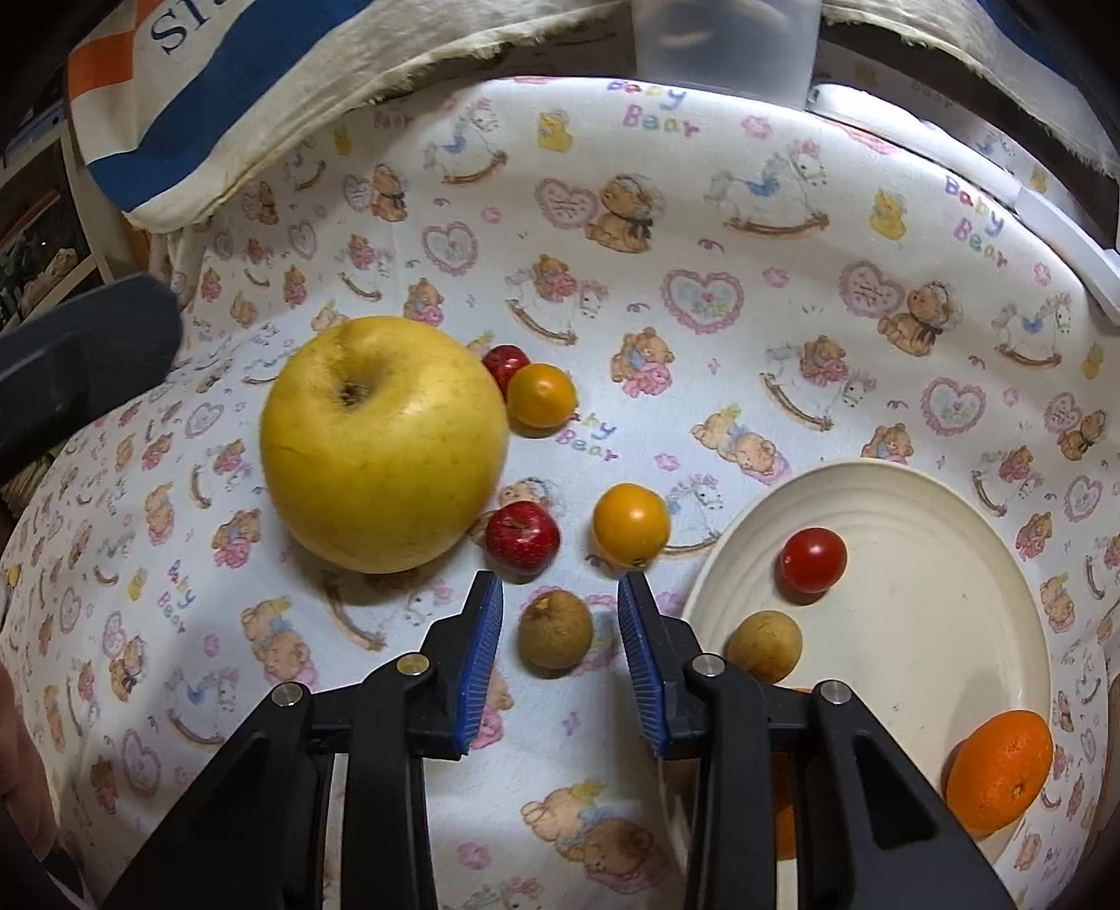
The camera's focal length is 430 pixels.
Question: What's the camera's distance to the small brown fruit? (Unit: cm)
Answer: 11.9

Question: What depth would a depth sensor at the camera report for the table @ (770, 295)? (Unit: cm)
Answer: 15.3

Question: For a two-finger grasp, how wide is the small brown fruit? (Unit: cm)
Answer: 2.2

